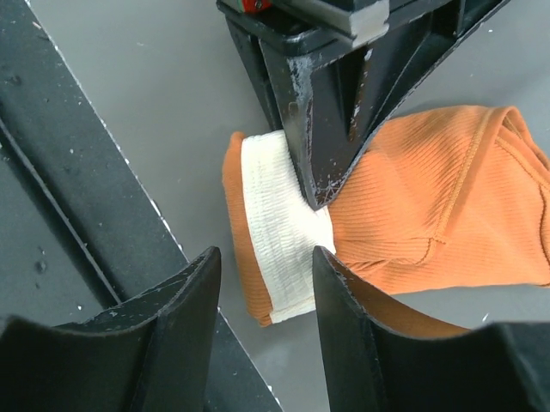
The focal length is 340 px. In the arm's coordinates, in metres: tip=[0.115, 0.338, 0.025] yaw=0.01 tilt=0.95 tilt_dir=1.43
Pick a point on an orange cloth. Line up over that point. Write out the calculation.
Orange cloth: pixel (440, 208)
Going straight down, the gripper lands at: (266, 254)
Gap right in the image ≈ 0.075 m
Gap up in the image ≈ 0.020 m
Image right, in the arm's axes = (cos(yaw), sin(yaw)) = (cos(0.01), sin(0.01)) = (1.000, 0.010)
Image up, in the arm's axes = (-sin(yaw), cos(yaw)) = (-0.010, 1.000)
Move = gap right · image right + gap up · image up = 0.075 · (1.000, 0.010) + 0.020 · (-0.010, 1.000) = (0.075, 0.021) m
Target = tip + move = (0.115, 0.338) + (0.075, 0.021) = (0.190, 0.359) m
Distance to move = √(0.075² + 0.021²) = 0.078 m
Lined up to begin with (within 0.02 m)? 0.078 ≥ 0.02, so no
